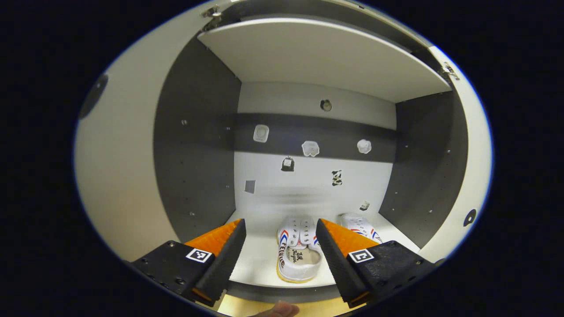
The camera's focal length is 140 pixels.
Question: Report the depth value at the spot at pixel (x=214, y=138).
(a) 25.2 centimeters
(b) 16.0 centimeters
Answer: (a) 25.2 centimeters

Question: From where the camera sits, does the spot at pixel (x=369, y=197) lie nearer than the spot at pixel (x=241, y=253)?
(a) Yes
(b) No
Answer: (b) No

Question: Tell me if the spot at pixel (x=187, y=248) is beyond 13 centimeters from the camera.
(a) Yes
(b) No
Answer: (b) No

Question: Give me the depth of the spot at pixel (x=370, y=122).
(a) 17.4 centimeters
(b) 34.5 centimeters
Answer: (b) 34.5 centimeters

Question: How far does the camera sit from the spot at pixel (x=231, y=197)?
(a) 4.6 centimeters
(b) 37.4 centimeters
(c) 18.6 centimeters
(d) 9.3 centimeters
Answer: (b) 37.4 centimeters

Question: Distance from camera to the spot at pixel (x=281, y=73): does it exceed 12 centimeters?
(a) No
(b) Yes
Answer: (b) Yes

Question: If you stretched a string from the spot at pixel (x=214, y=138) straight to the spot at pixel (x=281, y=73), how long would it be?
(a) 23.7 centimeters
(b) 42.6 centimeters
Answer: (a) 23.7 centimeters

